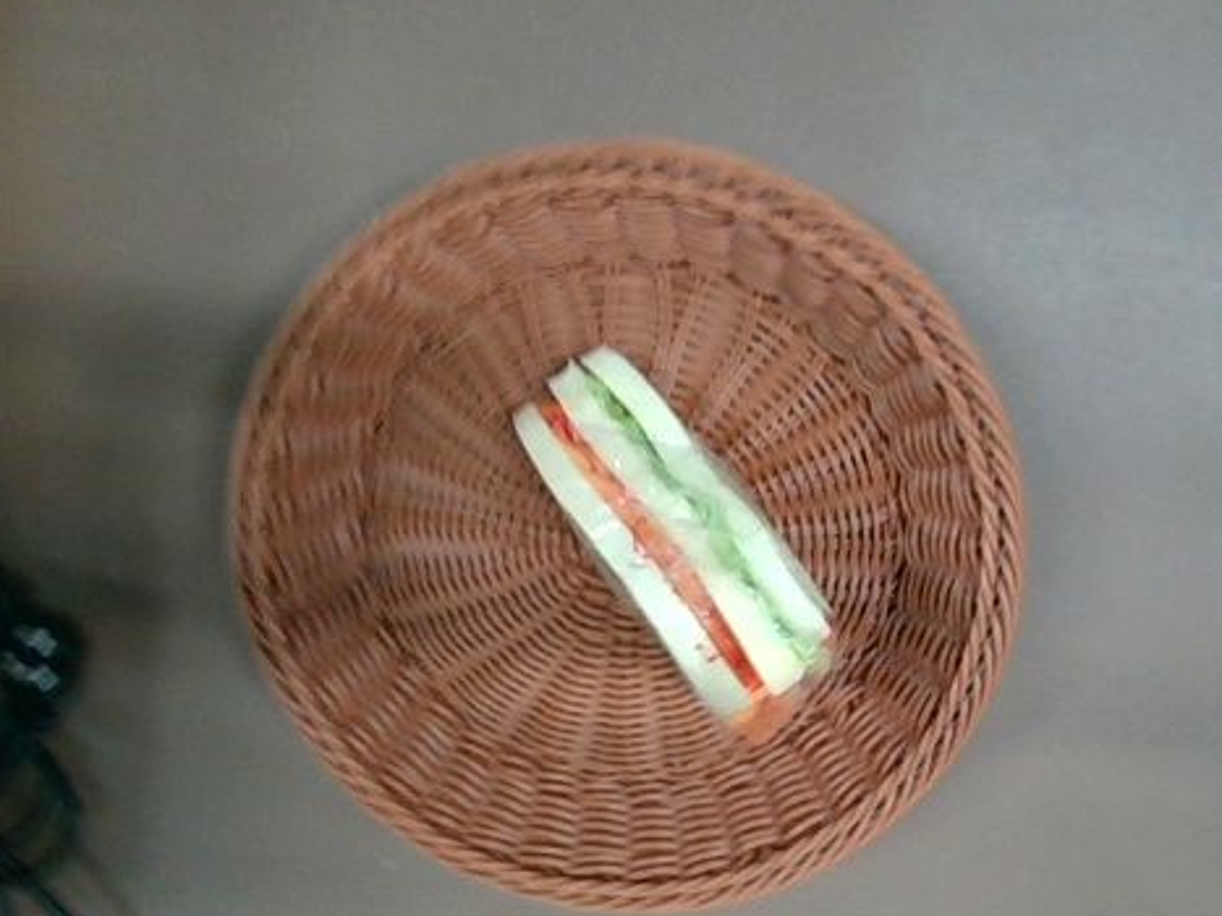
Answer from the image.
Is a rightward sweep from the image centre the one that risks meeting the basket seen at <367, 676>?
no
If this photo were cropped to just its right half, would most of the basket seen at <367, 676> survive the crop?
no
